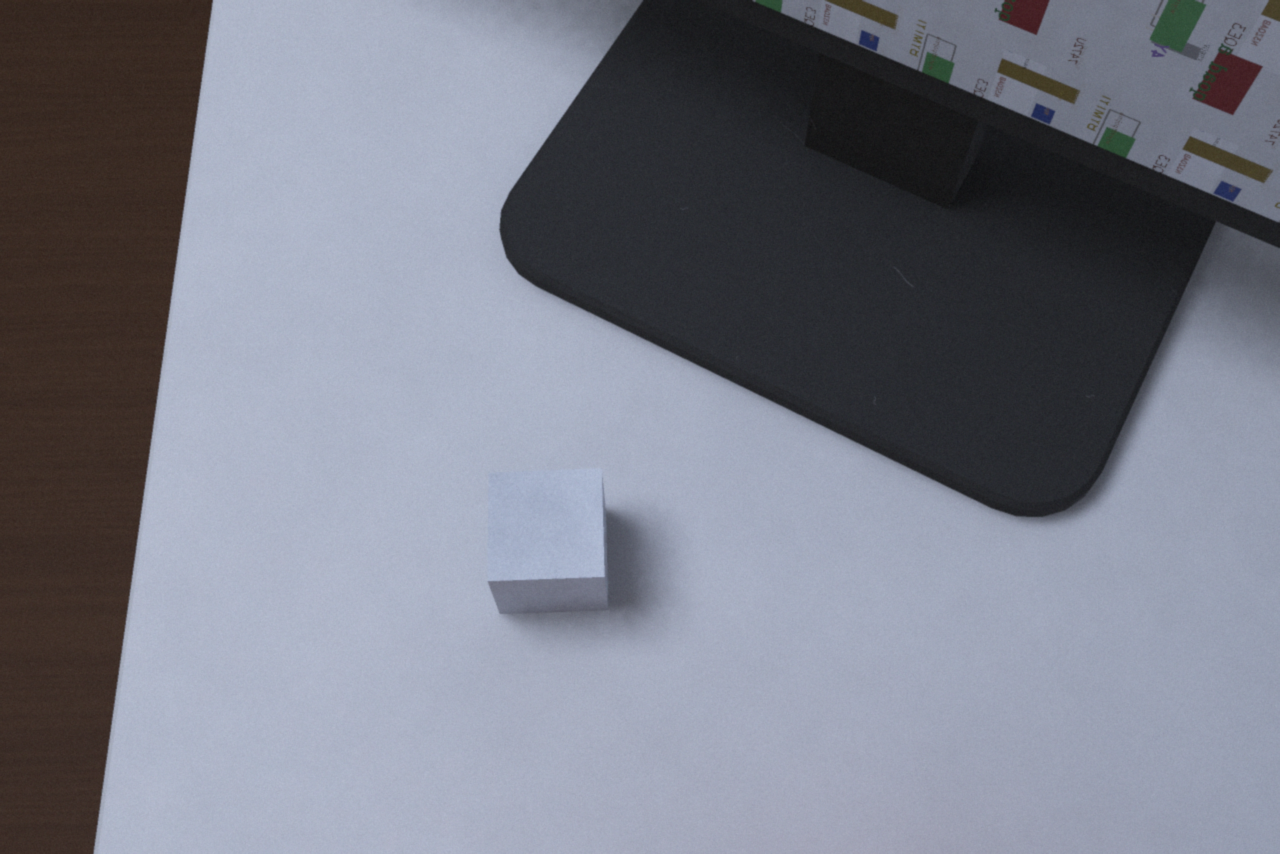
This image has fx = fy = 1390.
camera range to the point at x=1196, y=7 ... 343 millimeters
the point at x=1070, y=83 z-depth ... 386 millimeters
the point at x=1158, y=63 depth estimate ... 364 millimeters
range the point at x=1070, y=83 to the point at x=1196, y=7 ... 47 millimeters
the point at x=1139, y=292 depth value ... 466 millimeters
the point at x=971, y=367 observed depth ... 455 millimeters
